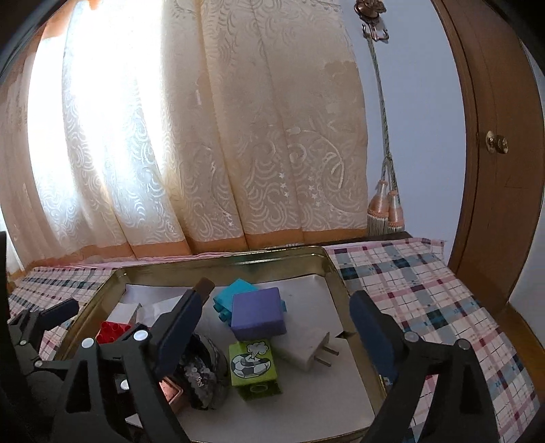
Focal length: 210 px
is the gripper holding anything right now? no, its black fingers are open and not gripping anything.
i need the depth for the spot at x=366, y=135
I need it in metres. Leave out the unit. 0.257
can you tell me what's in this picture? a black gripper is reaching over a tray of small mixed objects on a checked tablecloth, with a curtained window and a brown door behind.
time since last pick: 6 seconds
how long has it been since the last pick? 6 seconds
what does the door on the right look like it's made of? it looks like it's made of wood.
